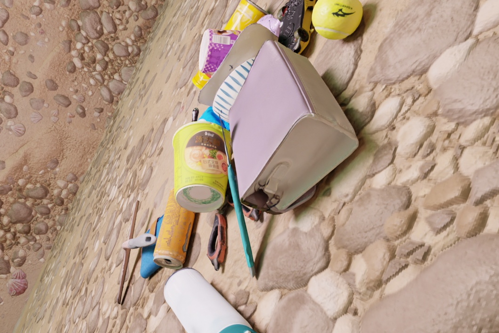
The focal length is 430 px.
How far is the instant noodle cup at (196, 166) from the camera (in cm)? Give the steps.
Opposite edges: (199, 120), (201, 212)
Actual span ~ 15.3 cm
Apparent span = sqrt((201 - 199)**2 + (212 - 120)**2) = 92 px
Depth = focal length * actual span / apparent span = 430 * 15.3 / 92 = 71.5 cm
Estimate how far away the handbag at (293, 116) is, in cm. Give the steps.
Opposite edges: (275, 41), (275, 212)
Actual span ~ 22.3 cm
Apparent span = 212 - 41 = 171 px
Depth = focal length * actual span / apparent span = 430 * 22.3 / 171 = 56.1 cm
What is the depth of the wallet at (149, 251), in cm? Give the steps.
Opposite edges: (156, 218), (152, 275)
Actual span ~ 11.7 cm
Apparent span = sqrt((156 - 152)**2 + (275 - 218)**2) = 57 px
Depth = focal length * actual span / apparent span = 430 * 11.7 / 57 = 88.3 cm
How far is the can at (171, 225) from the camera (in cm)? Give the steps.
Opposite edges: (173, 190), (155, 263)
Actual span ~ 13.9 cm
Apparent span = sqrt((173 - 155)**2 + (263 - 190)**2) = 75 px
Depth = focal length * actual span / apparent span = 430 * 13.9 / 75 = 79.7 cm
